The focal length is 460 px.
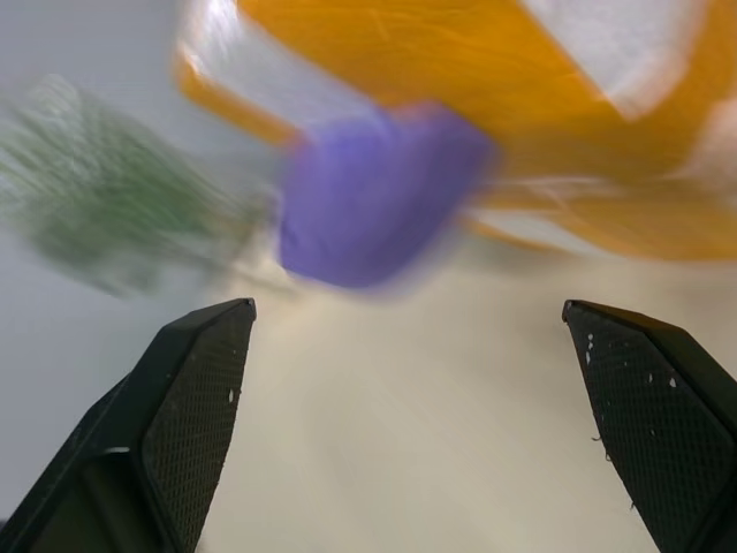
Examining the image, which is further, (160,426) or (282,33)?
(282,33)

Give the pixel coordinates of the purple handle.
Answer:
[380, 191]

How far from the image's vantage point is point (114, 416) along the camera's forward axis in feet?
0.196

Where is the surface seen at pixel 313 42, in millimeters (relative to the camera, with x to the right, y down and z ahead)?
(-11, -49, 93)

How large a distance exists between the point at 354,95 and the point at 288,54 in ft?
0.056

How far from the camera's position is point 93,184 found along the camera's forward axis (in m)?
0.385

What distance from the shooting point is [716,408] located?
61mm

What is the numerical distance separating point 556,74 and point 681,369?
0.053 metres

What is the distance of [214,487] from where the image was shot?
0.076 metres

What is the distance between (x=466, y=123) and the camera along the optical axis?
98mm

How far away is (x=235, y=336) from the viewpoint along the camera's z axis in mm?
91

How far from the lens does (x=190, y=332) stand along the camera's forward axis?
7.4cm

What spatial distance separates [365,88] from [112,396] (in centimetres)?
7.9

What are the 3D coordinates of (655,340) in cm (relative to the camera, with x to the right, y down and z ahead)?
(4.8, 1.0, 7.4)

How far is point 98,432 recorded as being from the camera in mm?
58

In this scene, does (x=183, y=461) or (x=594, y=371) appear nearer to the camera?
(x=183, y=461)

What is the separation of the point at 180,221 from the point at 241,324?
372mm
